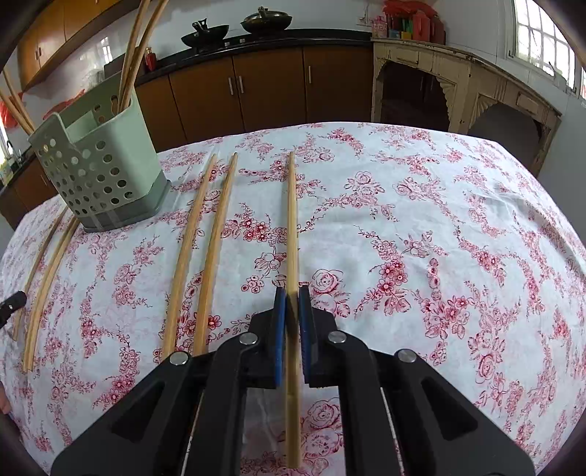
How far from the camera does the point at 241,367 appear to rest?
65 mm

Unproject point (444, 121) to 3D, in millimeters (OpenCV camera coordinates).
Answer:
(745, -574, 819)

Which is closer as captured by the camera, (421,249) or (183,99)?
(421,249)

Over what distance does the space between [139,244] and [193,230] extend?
57mm

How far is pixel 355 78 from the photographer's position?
103.0cm

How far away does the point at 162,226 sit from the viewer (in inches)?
7.04

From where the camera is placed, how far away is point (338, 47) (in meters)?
0.879

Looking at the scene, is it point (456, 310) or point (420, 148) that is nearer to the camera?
point (456, 310)

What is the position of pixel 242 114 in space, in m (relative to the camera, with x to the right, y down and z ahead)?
(-0.292, -0.720, 1.154)

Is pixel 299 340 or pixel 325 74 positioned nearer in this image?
pixel 299 340

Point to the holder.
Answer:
(98, 164)

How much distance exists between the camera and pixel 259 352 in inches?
3.01

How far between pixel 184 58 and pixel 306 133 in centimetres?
166.2

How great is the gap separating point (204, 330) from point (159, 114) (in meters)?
1.427

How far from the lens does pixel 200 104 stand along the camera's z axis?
1055mm

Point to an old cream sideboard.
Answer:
(476,84)

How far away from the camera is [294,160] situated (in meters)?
0.230

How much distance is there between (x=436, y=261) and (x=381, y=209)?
0.206ft

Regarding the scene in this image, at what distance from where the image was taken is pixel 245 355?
7.2cm
